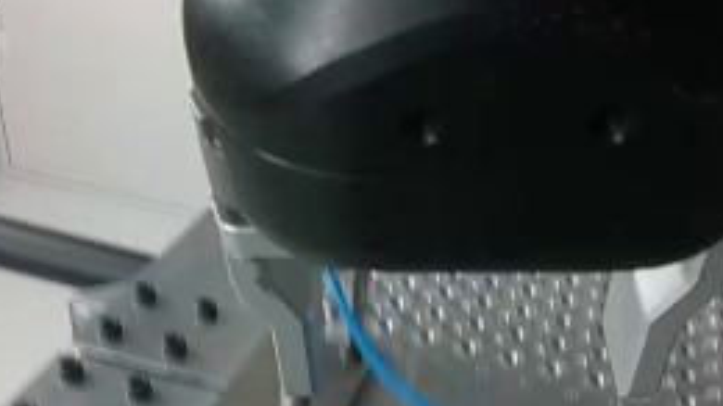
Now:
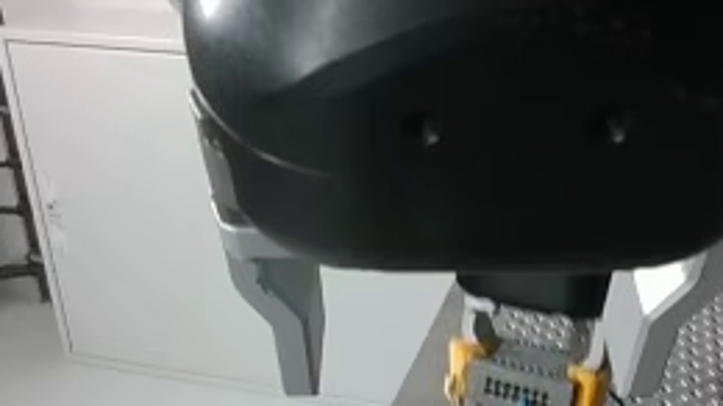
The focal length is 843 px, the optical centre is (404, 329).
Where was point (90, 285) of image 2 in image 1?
[31, 95]
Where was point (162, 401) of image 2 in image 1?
[102, 223]
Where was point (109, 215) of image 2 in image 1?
[52, 18]
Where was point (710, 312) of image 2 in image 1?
hidden
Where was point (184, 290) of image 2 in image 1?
[129, 108]
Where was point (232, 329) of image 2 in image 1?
[177, 154]
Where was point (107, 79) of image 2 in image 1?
out of view
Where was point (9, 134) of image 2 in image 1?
out of view
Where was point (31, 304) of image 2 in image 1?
out of view
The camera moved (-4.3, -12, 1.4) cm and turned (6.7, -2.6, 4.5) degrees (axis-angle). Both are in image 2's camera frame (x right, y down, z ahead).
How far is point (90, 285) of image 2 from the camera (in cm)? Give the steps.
In image 1: (31, 95)
Lens distortion: small
Without the rotation = (31, 95) rotated by (-6.7, 2.6, -4.5) degrees = (71, 229)
Parallax in y = 229 − 285 = -56 px
Pixels from centre = 229 − 329 = -100 px
Depth = (focal length × move down − pixels from centre × move ahead) ÷ parallax = (843 × (-12) − (-100) × 1.4) ÷ (-56) = (-10116 − (-140)) ÷ (-56) = -9976 ÷ (-56) = 178.1 cm
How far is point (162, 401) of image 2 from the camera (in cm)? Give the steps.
In image 1: (102, 223)
Lens distortion: small
Without the rotation = (102, 223) rotated by (-6.7, 2.6, -4.5) degrees = (143, 345)
Parallax in y = 345 − 401 = -56 px
Pixels from centre = 345 − 329 = 16 px
Depth = (focal length × move down − pixels from centre × move ahead) ÷ parallax = (843 × (-12) − 16 × 1.4) ÷ (-56) = (-10116 − 22.4) ÷ (-56) = -10138.4 ÷ (-56) = 181.0 cm
